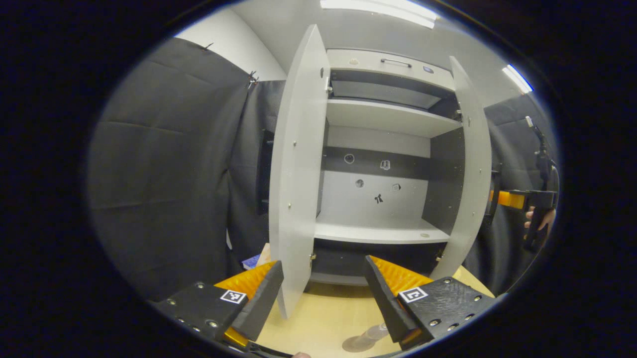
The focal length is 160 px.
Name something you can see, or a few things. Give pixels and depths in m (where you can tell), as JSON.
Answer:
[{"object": "cabinet", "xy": [383, 119], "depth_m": 0.537}, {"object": "round coaster", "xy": [352, 344]}, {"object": "light wooden table", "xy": [323, 318]}, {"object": "clear bottle", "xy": [374, 333]}]

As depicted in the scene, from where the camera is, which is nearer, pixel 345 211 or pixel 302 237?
pixel 302 237

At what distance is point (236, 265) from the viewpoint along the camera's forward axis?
38.20 inches

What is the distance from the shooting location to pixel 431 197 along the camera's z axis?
1.959 feet

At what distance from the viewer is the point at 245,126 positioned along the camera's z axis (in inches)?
40.11

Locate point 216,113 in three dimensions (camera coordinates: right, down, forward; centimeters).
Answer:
(-69.5, -53.0, 82.4)

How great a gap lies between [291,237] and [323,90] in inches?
15.69

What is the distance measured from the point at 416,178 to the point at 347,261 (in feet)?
1.770

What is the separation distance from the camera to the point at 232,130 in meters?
0.983

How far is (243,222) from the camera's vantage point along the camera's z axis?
38.23 inches

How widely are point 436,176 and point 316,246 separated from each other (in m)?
0.682

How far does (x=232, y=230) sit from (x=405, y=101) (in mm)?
1380

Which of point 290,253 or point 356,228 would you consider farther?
point 356,228

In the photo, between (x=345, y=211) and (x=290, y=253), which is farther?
(x=345, y=211)

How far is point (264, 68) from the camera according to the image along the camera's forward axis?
4.724 ft

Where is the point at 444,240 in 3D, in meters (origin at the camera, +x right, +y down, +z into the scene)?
(0.435, 0.231, 0.386)

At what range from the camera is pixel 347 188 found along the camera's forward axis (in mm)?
732

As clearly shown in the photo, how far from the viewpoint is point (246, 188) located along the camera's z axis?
3.231 ft
